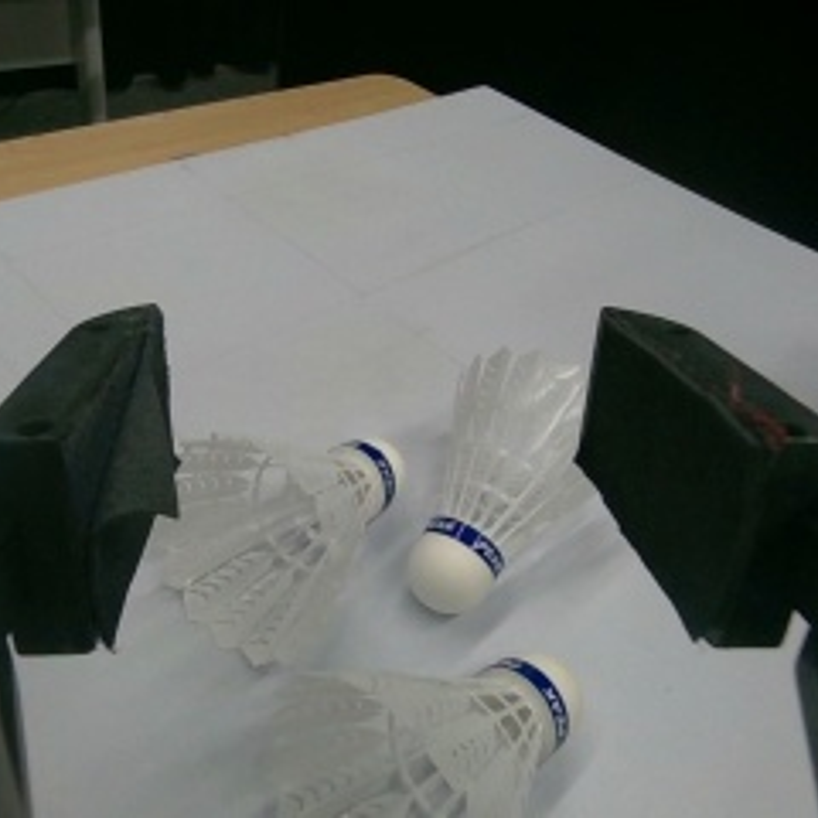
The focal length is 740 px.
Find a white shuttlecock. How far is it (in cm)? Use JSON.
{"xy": [519, 485], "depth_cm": 22.0}
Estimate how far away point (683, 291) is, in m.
0.388
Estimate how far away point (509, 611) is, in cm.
22.9
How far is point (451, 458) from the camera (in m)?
0.236
